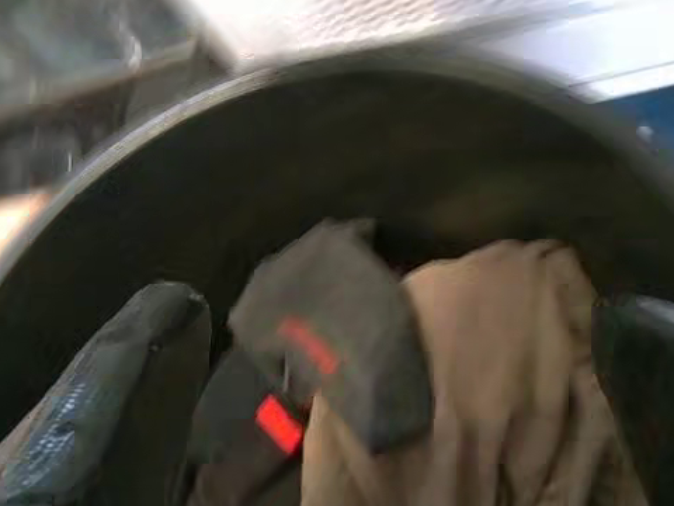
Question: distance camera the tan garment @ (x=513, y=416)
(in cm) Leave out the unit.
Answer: 24.2

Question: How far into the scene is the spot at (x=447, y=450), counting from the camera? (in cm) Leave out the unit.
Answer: 24.3

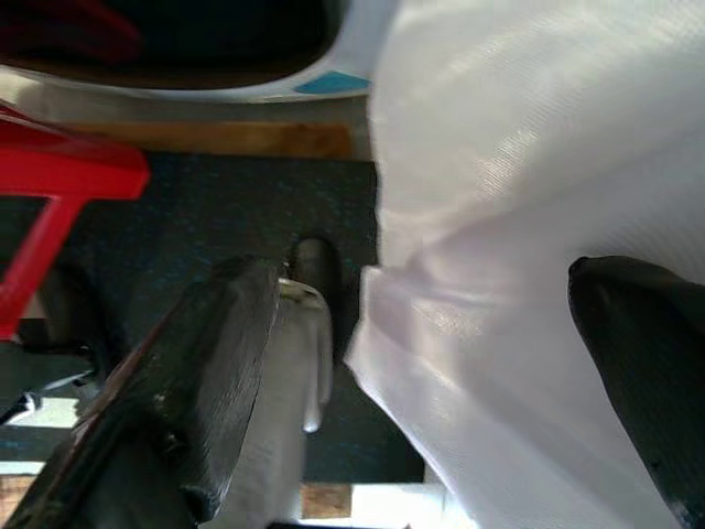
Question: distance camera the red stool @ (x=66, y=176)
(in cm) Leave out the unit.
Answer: 50.5

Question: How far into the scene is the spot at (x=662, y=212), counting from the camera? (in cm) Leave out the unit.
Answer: 8.7

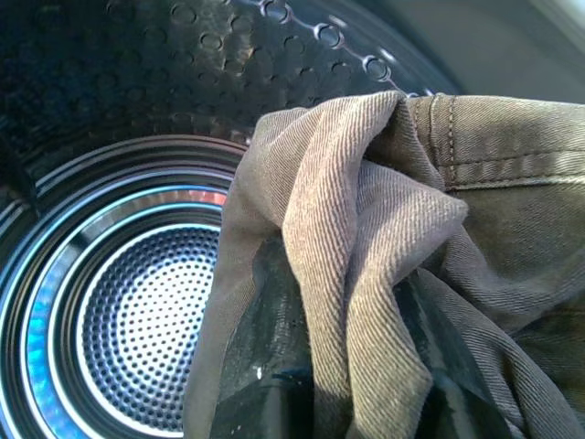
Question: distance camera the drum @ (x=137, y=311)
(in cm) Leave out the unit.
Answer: 57.1

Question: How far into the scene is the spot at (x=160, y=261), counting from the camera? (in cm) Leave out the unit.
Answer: 59.9

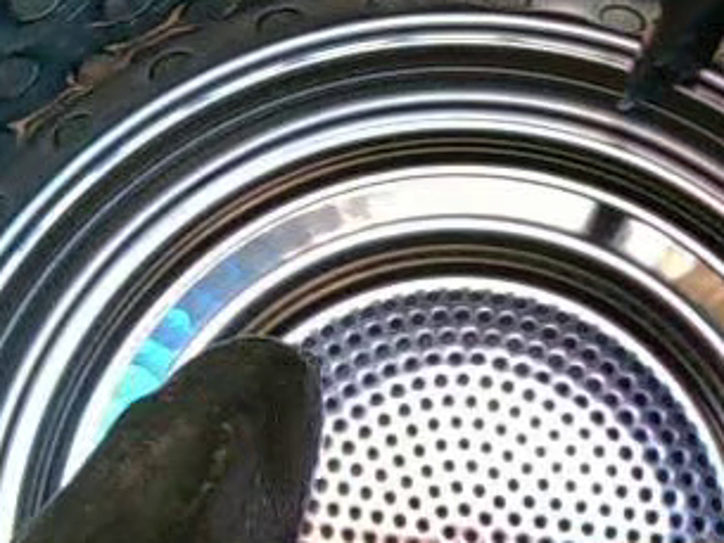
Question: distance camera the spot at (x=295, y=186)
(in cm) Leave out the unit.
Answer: 56.2

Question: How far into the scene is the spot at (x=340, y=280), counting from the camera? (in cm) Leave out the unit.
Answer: 57.0

